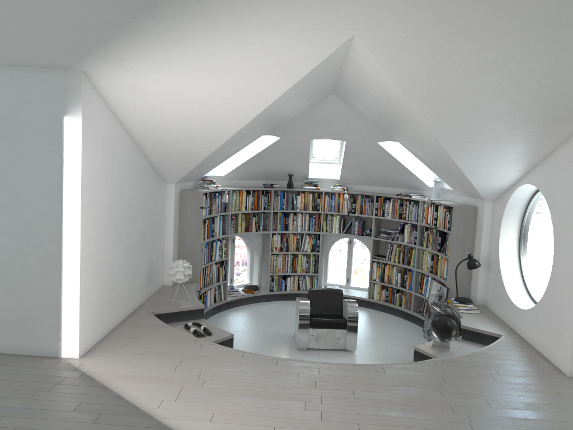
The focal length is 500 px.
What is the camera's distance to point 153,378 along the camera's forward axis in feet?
13.9

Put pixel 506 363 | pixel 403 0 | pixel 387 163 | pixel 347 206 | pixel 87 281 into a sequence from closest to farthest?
pixel 403 0, pixel 87 281, pixel 506 363, pixel 387 163, pixel 347 206

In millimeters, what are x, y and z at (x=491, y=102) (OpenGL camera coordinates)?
(1816, 867, -4393)

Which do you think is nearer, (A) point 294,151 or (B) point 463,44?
(B) point 463,44

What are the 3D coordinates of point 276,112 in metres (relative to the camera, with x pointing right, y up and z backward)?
(-0.11, 0.98, -5.55)

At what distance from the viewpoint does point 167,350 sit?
192 inches

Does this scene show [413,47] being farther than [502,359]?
No

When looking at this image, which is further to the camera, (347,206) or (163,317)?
(347,206)

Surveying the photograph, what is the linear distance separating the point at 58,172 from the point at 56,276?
94 centimetres

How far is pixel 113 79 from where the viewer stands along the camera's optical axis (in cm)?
445

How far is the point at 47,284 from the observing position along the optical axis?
178 inches

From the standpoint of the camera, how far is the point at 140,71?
429 centimetres

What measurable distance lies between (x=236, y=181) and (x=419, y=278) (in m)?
3.52

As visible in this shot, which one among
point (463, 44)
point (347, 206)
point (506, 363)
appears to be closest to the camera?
point (463, 44)

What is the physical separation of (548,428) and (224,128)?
3.93 metres

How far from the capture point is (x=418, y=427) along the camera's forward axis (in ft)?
12.1

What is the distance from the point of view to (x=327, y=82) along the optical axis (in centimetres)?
550

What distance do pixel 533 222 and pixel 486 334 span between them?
24.8 meters

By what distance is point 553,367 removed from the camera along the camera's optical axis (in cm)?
494

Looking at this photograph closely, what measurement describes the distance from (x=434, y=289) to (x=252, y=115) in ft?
14.2

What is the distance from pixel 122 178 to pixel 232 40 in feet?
7.65

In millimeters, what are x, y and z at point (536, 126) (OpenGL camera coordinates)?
(2399, 707, -4753)

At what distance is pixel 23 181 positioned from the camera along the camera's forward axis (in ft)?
14.6
